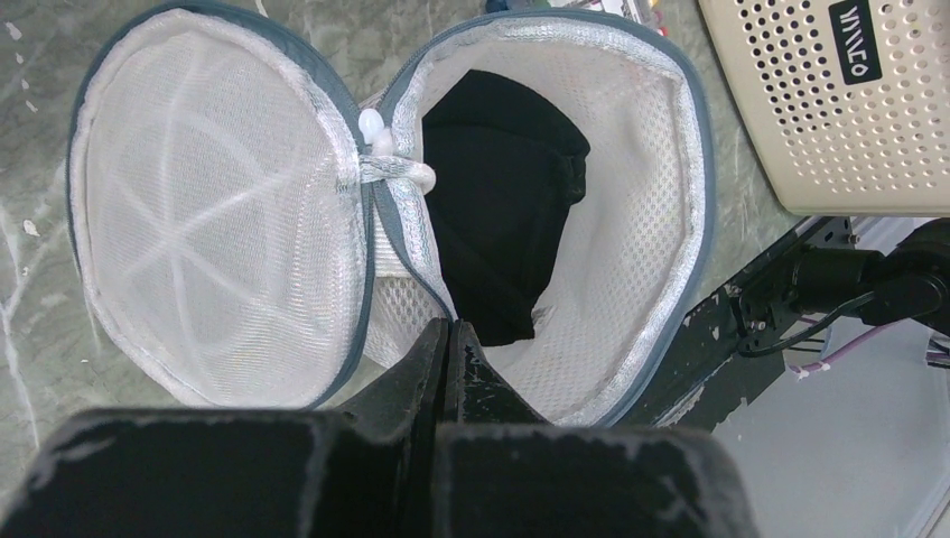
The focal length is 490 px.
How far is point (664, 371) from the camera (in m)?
0.40
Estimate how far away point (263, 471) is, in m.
0.03
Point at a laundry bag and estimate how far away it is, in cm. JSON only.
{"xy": [268, 215], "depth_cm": 16.2}
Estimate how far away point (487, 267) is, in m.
0.28
